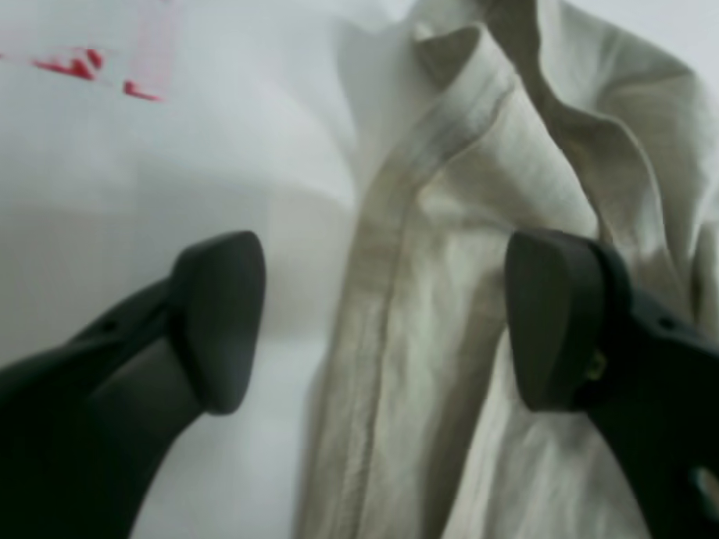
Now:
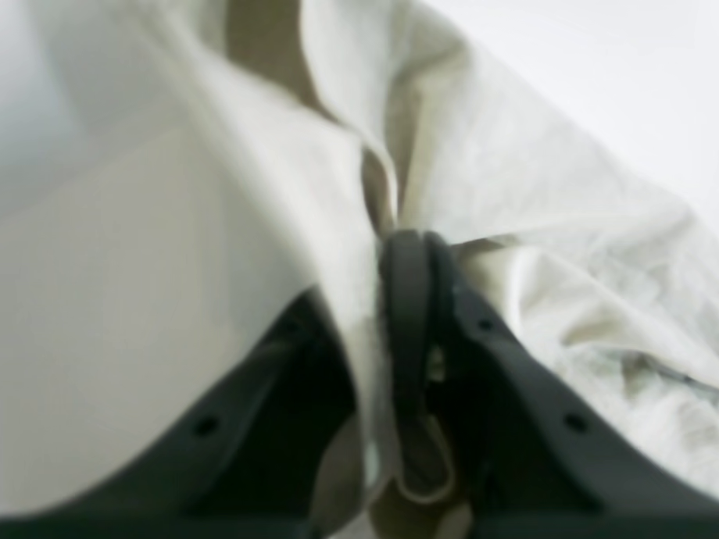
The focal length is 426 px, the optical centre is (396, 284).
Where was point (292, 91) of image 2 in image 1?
[540, 90]
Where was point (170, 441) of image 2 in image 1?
on the gripper
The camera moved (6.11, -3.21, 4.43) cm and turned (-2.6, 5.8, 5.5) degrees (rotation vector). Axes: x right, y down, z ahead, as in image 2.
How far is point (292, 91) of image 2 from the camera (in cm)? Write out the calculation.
Match in image 1: (540, 90)
Lens distortion: small
Corrected for the turn = (540, 90) rotated by (2.6, -5.8, -5.5) degrees = (476, 61)
Disparity in x = 476 - 292 = 184 px
Pixels from centre = 476 - 396 = 80 px
Depth = (focal length · move right - pixels from centre · move ahead) / disparity = (426 · 6.11 - 80 · 4.43) / 184 = (2602.86 - 354.4) / 184 = 2248.46 / 184 = 12.2 cm
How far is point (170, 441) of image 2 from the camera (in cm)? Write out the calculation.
Match in image 1: it moves with the camera, so can't triangulate
Depth ≈ 5.9 cm
